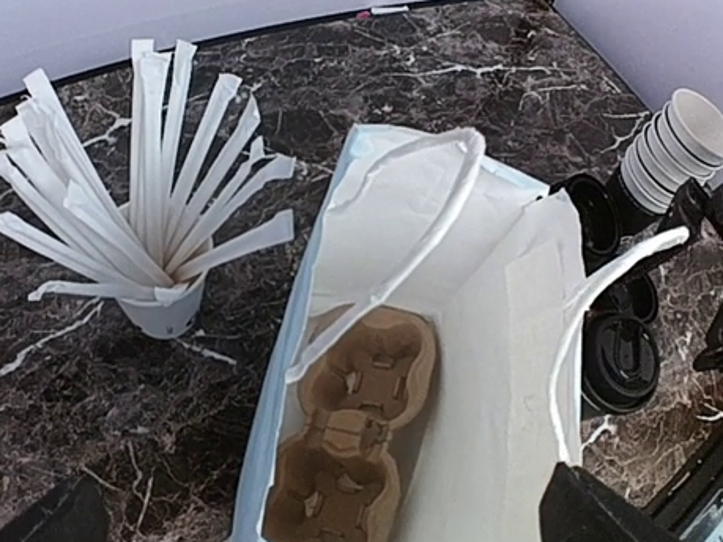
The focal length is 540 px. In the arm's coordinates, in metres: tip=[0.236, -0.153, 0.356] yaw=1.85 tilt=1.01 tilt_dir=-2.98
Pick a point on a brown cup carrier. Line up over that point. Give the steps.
Brown cup carrier: pixel (334, 493)
Spot straight below the gripper: (244, 531)
Offset right in the image ≈ 0.064 m
Offset up in the image ≈ 0.028 m
Image right, in the arm's axes = (cos(yaw), sin(yaw)) = (cos(1.85), sin(1.85)) = (-0.276, 0.961)
Image up, in the arm's axes = (-sin(yaw), cos(yaw)) = (-0.961, -0.276)
Move = offset right × image right + offset up × image up = 0.064 × (-0.276, 0.961) + 0.028 × (-0.961, -0.276) = (-0.045, 0.054) m
New position = tip + move = (0.236, -0.153) + (-0.045, 0.054) = (0.191, -0.099) m
Distance to move = √((-0.045)² + 0.054²) = 0.070 m
Already lined up (within 0.02 m)? 0.070 ≥ 0.02, so no
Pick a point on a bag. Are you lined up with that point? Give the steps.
Bag: pixel (520, 289)
Spot straight below the gripper: (244, 531)
Offset right in the image ≈ 0.130 m
Offset up in the image ≈ 0.113 m
Image right, in the arm's axes = (cos(yaw), sin(yaw)) = (cos(1.85), sin(1.85)) = (-0.276, 0.961)
Image up, in the arm's axes = (-sin(yaw), cos(yaw)) = (-0.961, -0.276)
Move = offset right × image right + offset up × image up = 0.130 × (-0.276, 0.961) + 0.113 × (-0.961, -0.276) = (-0.144, 0.094) m
New position = tip + move = (0.236, -0.153) + (-0.144, 0.094) = (0.092, -0.059) m
Distance to move = √((-0.144)² + 0.094²) = 0.172 m
Lined up (within 0.02 m)? 0.172 ≥ 0.02, so no
